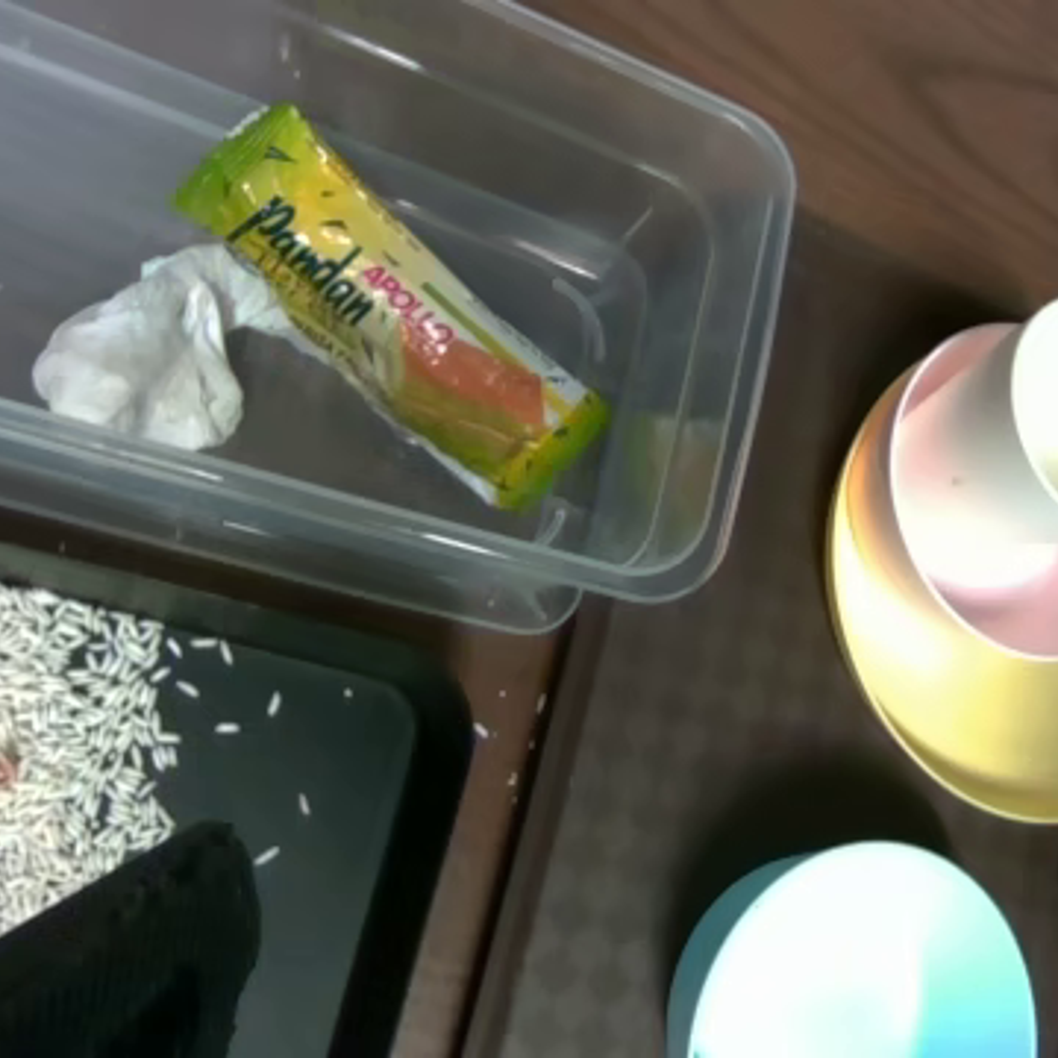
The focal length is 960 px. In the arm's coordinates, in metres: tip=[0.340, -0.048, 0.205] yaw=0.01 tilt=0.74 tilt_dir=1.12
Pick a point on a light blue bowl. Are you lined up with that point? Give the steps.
Light blue bowl: pixel (853, 959)
Going straight down, the gripper lands at: (383, 764)
Error right in the image ≈ 0.155 m
Error up in the image ≈ -0.065 m
Image right, in the arm's axes = (cos(yaw), sin(yaw)) = (cos(0.01), sin(0.01)) = (1.000, 0.010)
Image up, in the arm's axes = (-sin(yaw), cos(yaw)) = (-0.010, 1.000)
Move = error right * image right + error up * image up = 0.155 * (1.000, 0.010) + (-0.065) * (-0.010, 1.000) = (0.156, -0.063) m
Target = tip + move = (0.340, -0.048) + (0.156, -0.063) = (0.496, -0.111) m
Distance to move = sqrt(0.156^2 + (-0.063)^2) = 0.168 m
Lined up (within 0.02 m)? 0.168 >= 0.02, so no
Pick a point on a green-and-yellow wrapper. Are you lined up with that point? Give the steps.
Green-and-yellow wrapper: pixel (459, 380)
Going straight down, the gripper lands at: (383, 764)
Error right in the image ≈ 0.012 m
Error up in the image ≈ 0.116 m
Image right, in the arm's axes = (cos(yaw), sin(yaw)) = (cos(0.01), sin(0.01)) = (1.000, 0.010)
Image up, in the arm's axes = (-sin(yaw), cos(yaw)) = (-0.010, 1.000)
Move = error right * image right + error up * image up = 0.012 * (1.000, 0.010) + 0.116 * (-0.010, 1.000) = (0.011, 0.116) m
Target = tip + move = (0.340, -0.048) + (0.011, 0.116) = (0.351, 0.068) m
Distance to move = sqrt(0.011^2 + 0.116^2) = 0.117 m
Lined up (within 0.02 m)? 0.117 >= 0.02, so no
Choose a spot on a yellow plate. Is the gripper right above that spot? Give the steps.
Yellow plate: pixel (1035, 736)
Going straight down, the gripper lands at: (383, 764)
Error right in the image ≈ 0.242 m
Error up in the image ≈ 0.010 m
Image right, in the arm's axes = (cos(yaw), sin(yaw)) = (cos(0.01), sin(0.01)) = (1.000, 0.010)
Image up, in the arm's axes = (-sin(yaw), cos(yaw)) = (-0.010, 1.000)
Move = error right * image right + error up * image up = 0.242 * (1.000, 0.010) + 0.010 * (-0.010, 1.000) = (0.242, 0.012) m
Target = tip + move = (0.340, -0.048) + (0.242, 0.012) = (0.582, -0.036) m
Distance to move = sqrt(0.242^2 + 0.012^2) = 0.242 m
Lined up (within 0.02 m)? 0.242 >= 0.02, so no
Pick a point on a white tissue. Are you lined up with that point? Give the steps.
White tissue: pixel (133, 371)
Going straight down, the gripper lands at: (383, 764)
Error right in the image ≈ -0.075 m
Error up in the image ≈ 0.101 m
Image right, in the arm's axes = (cos(yaw), sin(yaw)) = (cos(0.01), sin(0.01)) = (1.000, 0.010)
Image up, in the arm's axes = (-sin(yaw), cos(yaw)) = (-0.010, 1.000)
Move = error right * image right + error up * image up = -0.075 * (1.000, 0.010) + 0.101 * (-0.010, 1.000) = (-0.076, 0.100) m
Target = tip + move = (0.340, -0.048) + (-0.076, 0.100) = (0.264, 0.052) m
Distance to move = sqrt((-0.076)^2 + 0.100^2) = 0.126 m
Lined up (within 0.02 m)? 0.126 >= 0.02, so no
